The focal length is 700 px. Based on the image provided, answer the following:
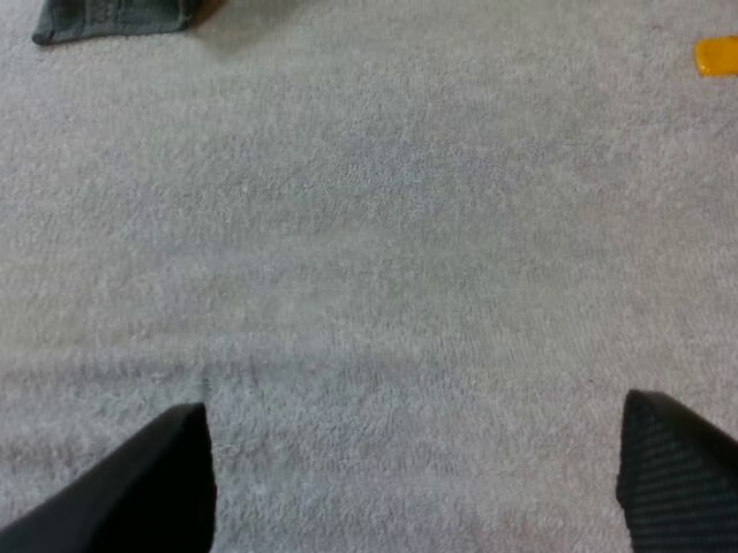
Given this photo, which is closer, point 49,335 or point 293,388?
point 293,388

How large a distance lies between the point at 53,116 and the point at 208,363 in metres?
0.236

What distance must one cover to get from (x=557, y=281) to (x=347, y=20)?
0.245 meters

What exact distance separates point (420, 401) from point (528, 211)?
11.1cm

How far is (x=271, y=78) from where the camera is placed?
438mm

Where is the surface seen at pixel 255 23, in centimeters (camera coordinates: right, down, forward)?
(-8.2, -17.7, 47.4)

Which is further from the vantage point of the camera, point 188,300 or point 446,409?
point 188,300

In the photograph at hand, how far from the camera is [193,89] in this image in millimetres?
446

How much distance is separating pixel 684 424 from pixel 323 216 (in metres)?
0.281

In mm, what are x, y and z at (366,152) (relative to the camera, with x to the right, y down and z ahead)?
(-6, -74, 384)

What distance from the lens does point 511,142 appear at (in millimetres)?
367

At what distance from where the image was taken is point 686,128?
1.149 feet

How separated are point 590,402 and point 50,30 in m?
0.453

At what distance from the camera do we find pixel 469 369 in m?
0.297

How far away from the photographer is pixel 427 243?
0.339 metres

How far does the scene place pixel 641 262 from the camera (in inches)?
12.27

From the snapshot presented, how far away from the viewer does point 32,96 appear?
0.474 m

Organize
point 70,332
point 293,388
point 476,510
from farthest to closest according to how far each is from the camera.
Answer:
1. point 70,332
2. point 293,388
3. point 476,510

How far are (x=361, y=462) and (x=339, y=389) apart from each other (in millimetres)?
35

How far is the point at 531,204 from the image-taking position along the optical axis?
341 millimetres

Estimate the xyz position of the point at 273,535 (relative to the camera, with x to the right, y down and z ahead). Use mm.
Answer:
(-40, 96, 274)

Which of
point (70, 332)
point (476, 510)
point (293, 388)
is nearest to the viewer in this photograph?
point (476, 510)

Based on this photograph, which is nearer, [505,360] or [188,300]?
[505,360]
